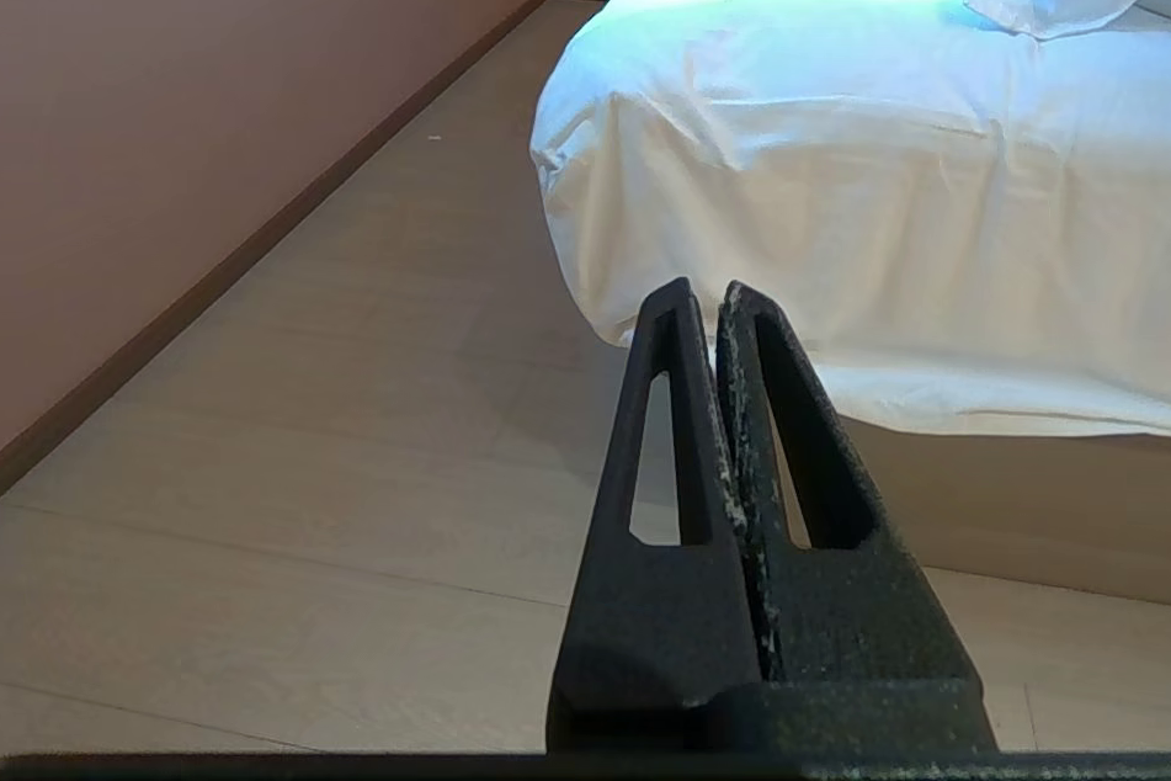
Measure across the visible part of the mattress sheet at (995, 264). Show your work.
Real size ~ 32.4 cm
Opposite edges: (945, 433), (1064, 38)
Apparent size = sqrt((1064 - 945)**2 + (433 - 38)**2) = 413 px
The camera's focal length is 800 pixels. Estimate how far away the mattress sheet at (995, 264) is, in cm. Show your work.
Depth = focal length * real size / apparent size = 800 * 32.4 / 413 = 62.8 cm
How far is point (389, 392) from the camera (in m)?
1.131
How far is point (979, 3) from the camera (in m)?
0.636
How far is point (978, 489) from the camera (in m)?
0.820
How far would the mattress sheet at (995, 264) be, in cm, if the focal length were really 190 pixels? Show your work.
Depth = focal length * real size / apparent size = 190 * 32.4 / 413 = 14.9 cm
